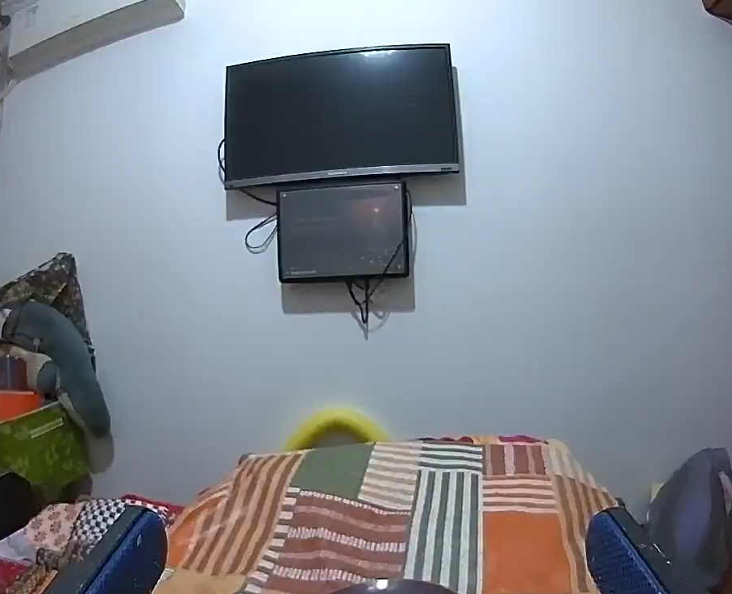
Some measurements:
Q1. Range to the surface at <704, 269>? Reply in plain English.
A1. Its depth is about 1.42 meters.

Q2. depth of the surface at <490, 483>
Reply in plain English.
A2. Depth: 0.74 meters.

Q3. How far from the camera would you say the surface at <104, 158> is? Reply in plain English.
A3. Looks like 1.63 meters.

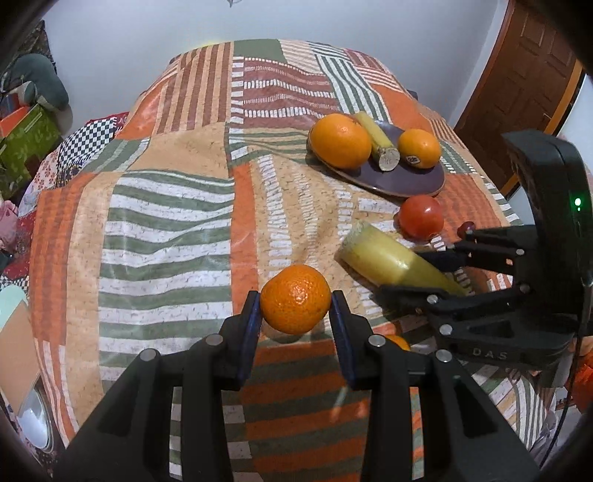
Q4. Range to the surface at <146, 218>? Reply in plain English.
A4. Its depth is about 0.17 meters.

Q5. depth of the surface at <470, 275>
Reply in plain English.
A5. Depth: 0.18 meters.

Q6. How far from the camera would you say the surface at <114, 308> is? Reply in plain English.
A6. Looks like 0.13 meters.

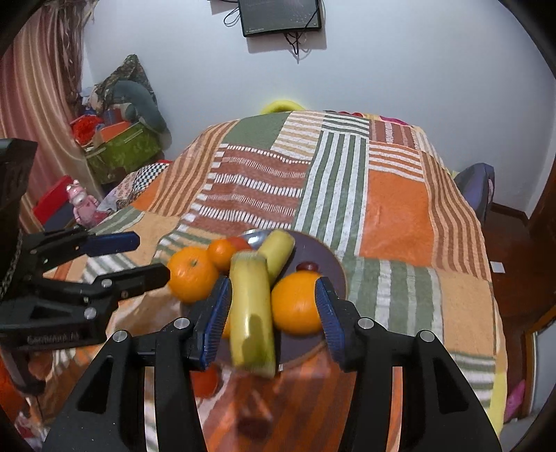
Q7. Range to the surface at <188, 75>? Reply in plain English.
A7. Its depth is about 1.01 meters.

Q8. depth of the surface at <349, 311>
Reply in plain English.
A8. Depth: 0.09 meters.

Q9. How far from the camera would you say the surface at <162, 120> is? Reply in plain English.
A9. Looks like 1.21 meters.

